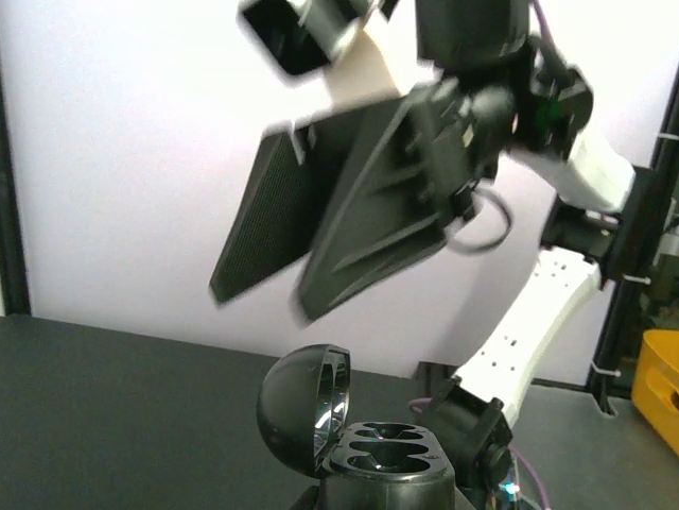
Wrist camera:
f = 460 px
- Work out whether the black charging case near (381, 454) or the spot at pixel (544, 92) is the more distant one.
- The spot at pixel (544, 92).
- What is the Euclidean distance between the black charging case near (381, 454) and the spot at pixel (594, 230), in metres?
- 0.46 metres.
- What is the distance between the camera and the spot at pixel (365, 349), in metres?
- 0.79 metres.
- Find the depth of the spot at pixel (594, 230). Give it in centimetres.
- 47 centimetres.
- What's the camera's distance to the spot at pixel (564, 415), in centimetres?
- 66 centimetres.
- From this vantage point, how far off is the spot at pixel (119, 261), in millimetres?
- 822 millimetres.
